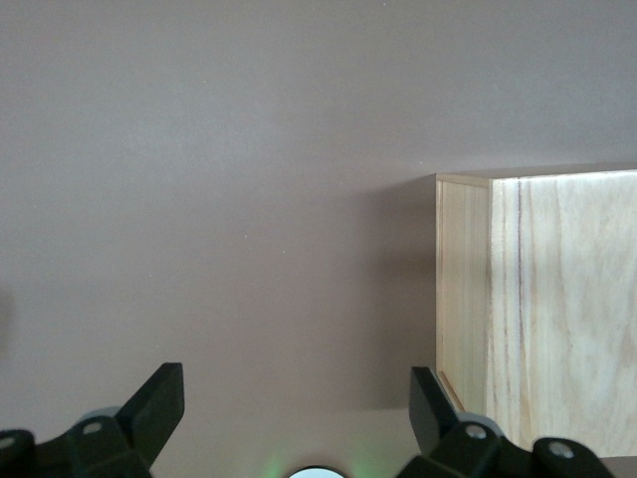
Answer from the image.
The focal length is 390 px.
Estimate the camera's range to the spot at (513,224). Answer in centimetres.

40.7 centimetres.

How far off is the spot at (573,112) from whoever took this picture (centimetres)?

58.6 centimetres.

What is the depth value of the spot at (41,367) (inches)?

26.5 inches.

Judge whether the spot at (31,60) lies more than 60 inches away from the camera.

No.

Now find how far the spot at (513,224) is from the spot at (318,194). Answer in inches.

11.7 inches.

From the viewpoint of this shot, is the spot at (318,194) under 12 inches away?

No.

